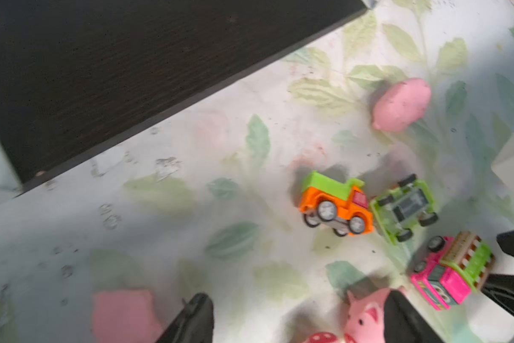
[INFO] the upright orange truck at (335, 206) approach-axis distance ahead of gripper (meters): 0.077
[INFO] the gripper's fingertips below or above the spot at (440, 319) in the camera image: above
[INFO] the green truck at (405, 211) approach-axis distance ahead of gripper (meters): 0.082
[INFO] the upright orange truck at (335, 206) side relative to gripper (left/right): right
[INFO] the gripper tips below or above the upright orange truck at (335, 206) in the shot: below
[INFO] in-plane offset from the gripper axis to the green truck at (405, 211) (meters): right by 0.070, then down by 0.037
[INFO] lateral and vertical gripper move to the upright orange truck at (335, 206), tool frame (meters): right by 0.024, then down by 0.029
